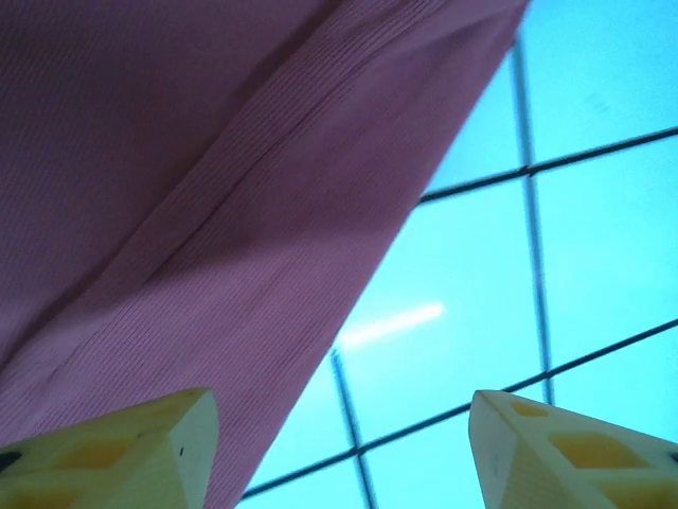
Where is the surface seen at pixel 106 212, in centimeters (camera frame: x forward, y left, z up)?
(13.5, 7.5, 1.4)

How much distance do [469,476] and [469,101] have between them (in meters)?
0.172

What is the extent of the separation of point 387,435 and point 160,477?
0.445 ft

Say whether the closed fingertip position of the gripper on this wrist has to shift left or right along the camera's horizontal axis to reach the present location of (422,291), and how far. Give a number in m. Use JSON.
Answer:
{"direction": "right", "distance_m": 0.034}

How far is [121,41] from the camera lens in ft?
0.409

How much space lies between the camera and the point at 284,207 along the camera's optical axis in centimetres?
14.7

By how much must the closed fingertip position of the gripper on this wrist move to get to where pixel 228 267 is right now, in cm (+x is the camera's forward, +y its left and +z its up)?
(5.3, 4.0, 3.0)

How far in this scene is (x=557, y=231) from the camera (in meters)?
0.187

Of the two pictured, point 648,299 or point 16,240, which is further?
point 648,299

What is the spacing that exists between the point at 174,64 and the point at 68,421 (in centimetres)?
12.5

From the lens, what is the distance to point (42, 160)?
0.416 feet

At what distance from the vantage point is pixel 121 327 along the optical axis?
0.143m

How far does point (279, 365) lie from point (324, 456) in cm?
4.8

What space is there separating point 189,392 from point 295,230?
7.5 centimetres

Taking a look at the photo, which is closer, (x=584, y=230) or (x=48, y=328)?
(x=48, y=328)

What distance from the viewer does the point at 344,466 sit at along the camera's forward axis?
18.1 centimetres

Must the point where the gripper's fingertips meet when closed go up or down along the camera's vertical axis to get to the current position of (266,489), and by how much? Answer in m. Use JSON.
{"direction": "down", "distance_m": 0.062}

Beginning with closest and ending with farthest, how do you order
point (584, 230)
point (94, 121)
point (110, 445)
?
point (110, 445), point (94, 121), point (584, 230)

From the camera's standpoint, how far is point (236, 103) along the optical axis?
13.7 centimetres

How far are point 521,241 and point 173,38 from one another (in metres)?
0.154

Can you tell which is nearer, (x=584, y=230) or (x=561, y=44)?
(x=561, y=44)

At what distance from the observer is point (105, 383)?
5.76 inches

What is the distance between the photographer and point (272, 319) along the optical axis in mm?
159

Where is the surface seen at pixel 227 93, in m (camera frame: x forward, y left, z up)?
(0.136, 0.036, 0.053)

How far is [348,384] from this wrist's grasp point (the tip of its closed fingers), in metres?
0.082

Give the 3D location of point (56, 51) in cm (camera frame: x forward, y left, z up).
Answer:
(12.1, 8.2, 6.0)

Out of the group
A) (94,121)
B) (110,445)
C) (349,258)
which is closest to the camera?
(110,445)
